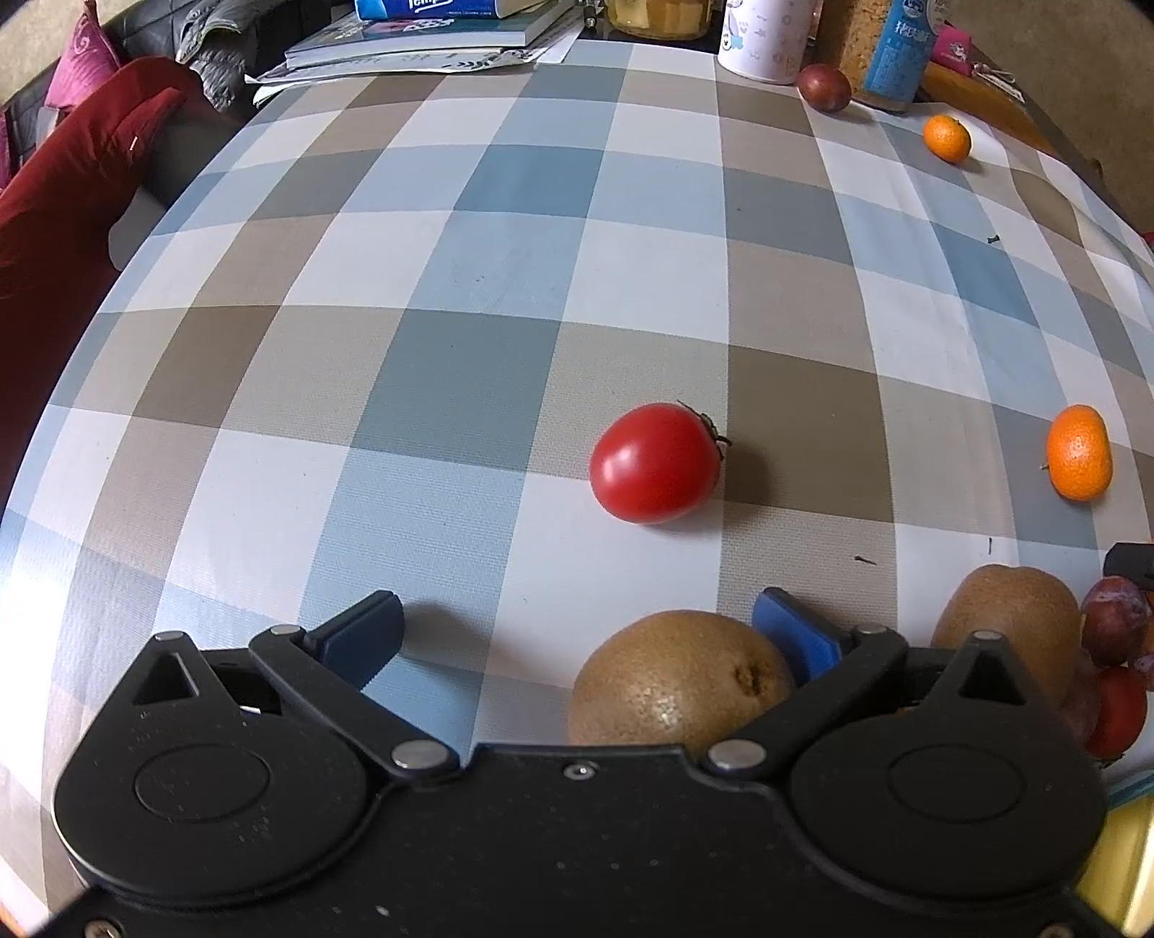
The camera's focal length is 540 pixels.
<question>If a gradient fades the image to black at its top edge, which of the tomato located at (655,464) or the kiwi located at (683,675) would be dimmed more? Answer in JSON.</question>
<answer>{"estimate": "the tomato"}</answer>
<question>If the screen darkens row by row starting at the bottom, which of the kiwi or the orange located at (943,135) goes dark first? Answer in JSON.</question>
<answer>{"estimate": "the kiwi"}</answer>
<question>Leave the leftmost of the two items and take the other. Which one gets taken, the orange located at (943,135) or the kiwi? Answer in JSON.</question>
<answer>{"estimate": "the orange"}</answer>
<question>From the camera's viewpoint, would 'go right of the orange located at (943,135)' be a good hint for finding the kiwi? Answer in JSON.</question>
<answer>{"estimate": "no"}</answer>
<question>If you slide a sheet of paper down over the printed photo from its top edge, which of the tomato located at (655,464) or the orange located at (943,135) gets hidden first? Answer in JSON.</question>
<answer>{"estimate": "the orange"}</answer>
